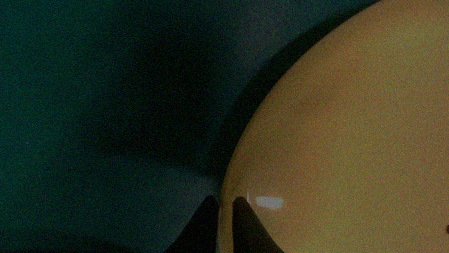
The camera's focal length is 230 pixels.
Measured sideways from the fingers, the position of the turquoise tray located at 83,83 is 5.7cm left.
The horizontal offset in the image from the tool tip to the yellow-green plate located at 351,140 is 6.2cm right.
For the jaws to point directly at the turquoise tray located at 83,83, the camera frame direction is up.
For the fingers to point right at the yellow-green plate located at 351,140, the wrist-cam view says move up.
